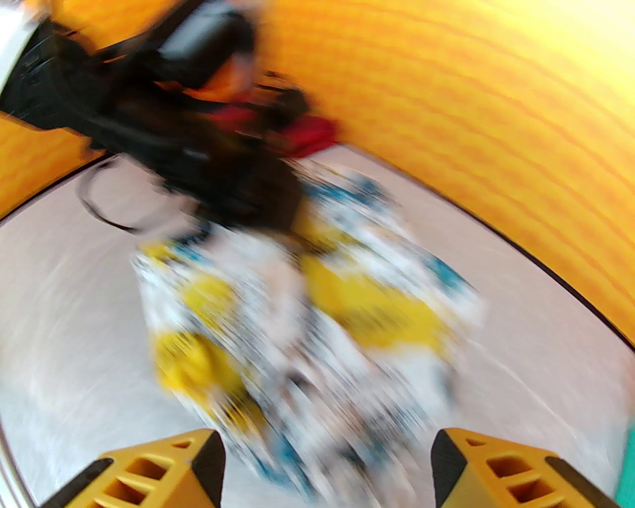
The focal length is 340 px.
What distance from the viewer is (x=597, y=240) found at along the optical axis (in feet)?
1.205

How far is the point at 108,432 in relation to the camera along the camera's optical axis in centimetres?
21.9

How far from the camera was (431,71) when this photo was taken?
16.92 inches

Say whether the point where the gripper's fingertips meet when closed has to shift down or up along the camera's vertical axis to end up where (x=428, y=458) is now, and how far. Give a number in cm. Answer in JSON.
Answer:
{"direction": "down", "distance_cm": 11.9}

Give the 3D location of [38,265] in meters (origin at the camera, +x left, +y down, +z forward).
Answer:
(0.378, -0.007, 0.326)

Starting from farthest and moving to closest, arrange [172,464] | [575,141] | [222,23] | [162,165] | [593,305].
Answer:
[593,305], [575,141], [162,165], [222,23], [172,464]

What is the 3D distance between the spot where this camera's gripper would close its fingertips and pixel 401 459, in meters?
0.209

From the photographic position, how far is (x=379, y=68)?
48.2cm

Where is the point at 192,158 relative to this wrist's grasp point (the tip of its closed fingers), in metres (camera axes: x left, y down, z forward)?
(0.082, -0.121, 0.106)

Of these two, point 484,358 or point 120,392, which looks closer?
point 120,392

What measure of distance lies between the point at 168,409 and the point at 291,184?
217 mm

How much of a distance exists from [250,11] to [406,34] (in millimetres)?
397

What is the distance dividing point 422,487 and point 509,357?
0.198m

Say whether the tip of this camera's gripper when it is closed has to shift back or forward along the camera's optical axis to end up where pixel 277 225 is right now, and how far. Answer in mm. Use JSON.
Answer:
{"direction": "forward", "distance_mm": 153}

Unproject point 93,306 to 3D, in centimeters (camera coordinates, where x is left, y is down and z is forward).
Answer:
(24.7, 4.0, 30.4)

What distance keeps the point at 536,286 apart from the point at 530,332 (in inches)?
4.08

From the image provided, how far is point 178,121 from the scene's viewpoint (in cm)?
18.4

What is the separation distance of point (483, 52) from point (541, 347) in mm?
426

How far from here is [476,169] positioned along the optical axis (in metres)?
0.470

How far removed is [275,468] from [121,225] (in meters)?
0.361

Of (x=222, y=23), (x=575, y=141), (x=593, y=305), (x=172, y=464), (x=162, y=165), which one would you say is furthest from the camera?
(x=593, y=305)

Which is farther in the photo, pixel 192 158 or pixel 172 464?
pixel 192 158

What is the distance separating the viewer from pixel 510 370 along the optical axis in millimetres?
328

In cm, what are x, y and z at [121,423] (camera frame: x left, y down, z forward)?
(17.1, 13.4, 22.9)

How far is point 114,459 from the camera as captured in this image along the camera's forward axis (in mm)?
59

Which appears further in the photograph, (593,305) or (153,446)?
(593,305)

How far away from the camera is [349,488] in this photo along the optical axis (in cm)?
22.4
